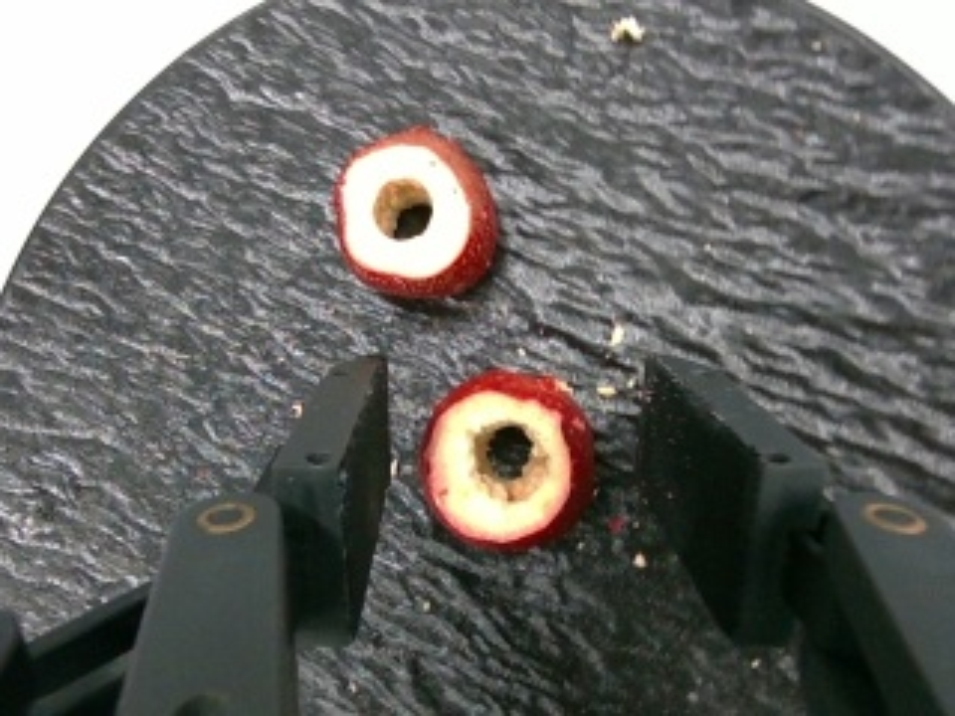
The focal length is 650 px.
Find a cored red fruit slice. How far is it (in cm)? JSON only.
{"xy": [508, 499], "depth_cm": 10.7}
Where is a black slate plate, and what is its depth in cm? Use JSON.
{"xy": [765, 210], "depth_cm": 11.4}
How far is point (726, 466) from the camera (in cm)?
7.5
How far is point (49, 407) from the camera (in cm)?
13.8
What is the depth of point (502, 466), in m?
0.12
